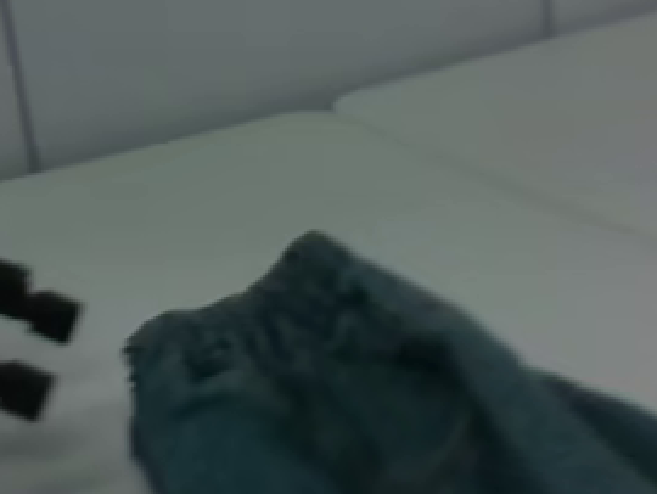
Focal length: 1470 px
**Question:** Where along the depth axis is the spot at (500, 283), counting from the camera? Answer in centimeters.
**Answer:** 67.7

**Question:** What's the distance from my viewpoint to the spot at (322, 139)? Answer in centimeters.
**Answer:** 88.8

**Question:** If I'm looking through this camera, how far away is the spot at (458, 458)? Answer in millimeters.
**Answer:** 518

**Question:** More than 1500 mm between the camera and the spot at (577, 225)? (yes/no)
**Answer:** No.

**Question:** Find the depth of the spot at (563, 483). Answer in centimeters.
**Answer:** 50.0

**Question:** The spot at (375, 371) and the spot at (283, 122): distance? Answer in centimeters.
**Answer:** 38.8

